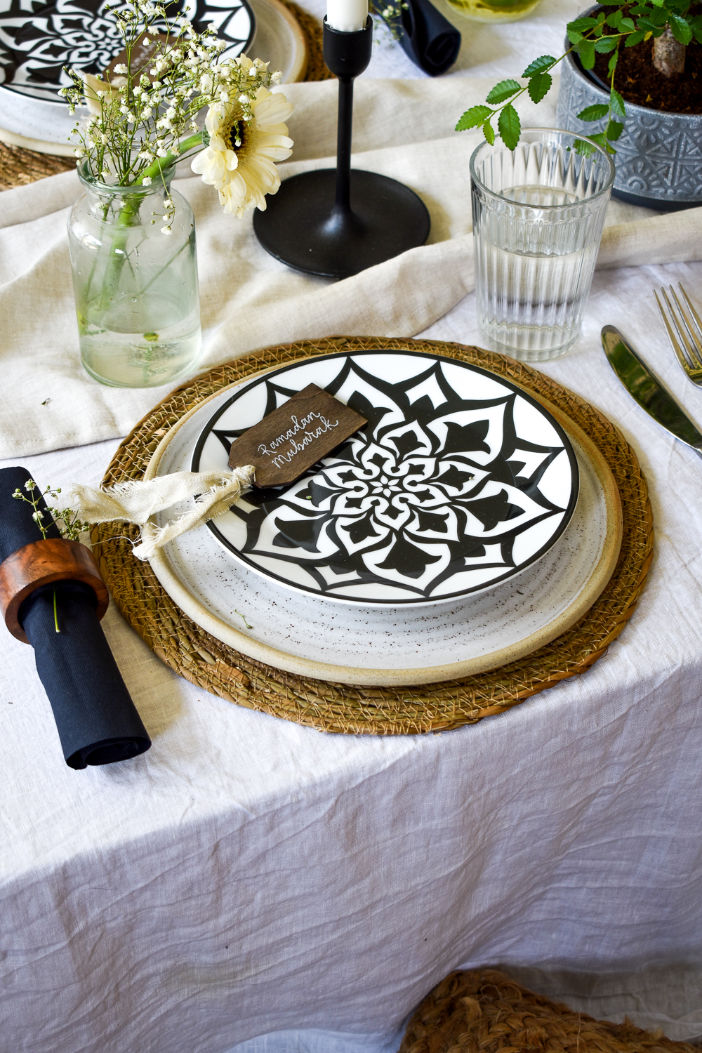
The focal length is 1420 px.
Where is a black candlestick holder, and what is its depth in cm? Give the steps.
Pixel: (342, 195)
Opposite edges: (334, 277), (369, 16)
Size in pixels = √((369 - 334)² + (277 - 16)²) = 263 px
Actual size ≈ 19.7 cm
Depth = focal length × actual size / size in pixels = 1420 × 19.7 / 263 = 106.4 cm
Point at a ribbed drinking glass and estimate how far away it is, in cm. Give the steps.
Pixel: (535, 238)
Opposite edges: (523, 360), (548, 128)
Size in pixels = √((548 - 523)² + (360 - 128)²) = 233 px
Actual size ≈ 15.8 cm
Depth = focal length × actual size / size in pixels = 1420 × 15.8 / 233 = 96.3 cm
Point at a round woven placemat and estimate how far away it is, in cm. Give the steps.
Pixel: (349, 699)
Opposite edges: (105, 577), (644, 577)
Size in pixels = 644 - 105 = 539 px
Actual size ≈ 30.2 cm
Depth = focal length × actual size / size in pixels = 1420 × 30.2 / 539 = 79.6 cm
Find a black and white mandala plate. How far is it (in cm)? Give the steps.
Pixel: (401, 484)
Opposite edges: (193, 467), (575, 474)
Size in pixels = √((575 - 193)² + (474 - 467)²) = 382 px
Actual size ≈ 22.6 cm
Depth = focal length × actual size / size in pixels = 1420 × 22.6 / 382 = 84.0 cm
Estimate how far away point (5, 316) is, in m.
0.99
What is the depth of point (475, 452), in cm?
86.6
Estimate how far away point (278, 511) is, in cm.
83.4
